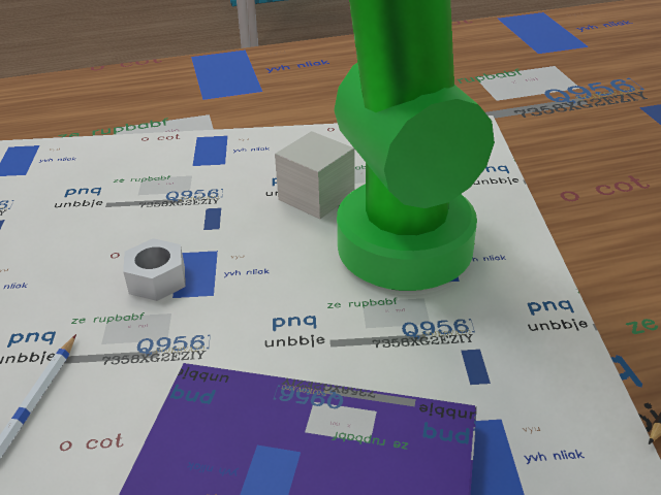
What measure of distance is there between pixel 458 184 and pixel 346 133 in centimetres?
8.2

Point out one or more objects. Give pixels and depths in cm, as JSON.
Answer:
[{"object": "nut", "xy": [155, 278], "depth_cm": 49.8}, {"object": "cube", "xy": [315, 173], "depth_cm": 55.4}]

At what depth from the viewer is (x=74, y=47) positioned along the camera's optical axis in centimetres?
268.6

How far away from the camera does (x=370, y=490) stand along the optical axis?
1.212 ft

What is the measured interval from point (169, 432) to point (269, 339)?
9.9cm

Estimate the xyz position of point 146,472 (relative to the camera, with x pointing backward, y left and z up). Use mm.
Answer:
(-380, 93, -114)

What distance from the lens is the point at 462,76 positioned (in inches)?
30.30

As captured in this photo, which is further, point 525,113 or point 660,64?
point 660,64

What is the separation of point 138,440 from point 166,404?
0.087 ft

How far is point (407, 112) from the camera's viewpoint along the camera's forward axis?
17.04 inches

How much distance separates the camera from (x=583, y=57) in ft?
2.625

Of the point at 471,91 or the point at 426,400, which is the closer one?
the point at 426,400

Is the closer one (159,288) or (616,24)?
(159,288)

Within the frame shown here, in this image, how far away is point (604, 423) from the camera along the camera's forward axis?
1.377 ft

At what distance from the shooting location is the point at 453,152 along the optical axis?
1.493ft

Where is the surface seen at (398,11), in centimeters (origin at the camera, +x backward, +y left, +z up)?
(-40.3, -3.6, 12.7)

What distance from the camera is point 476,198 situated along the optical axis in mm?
595
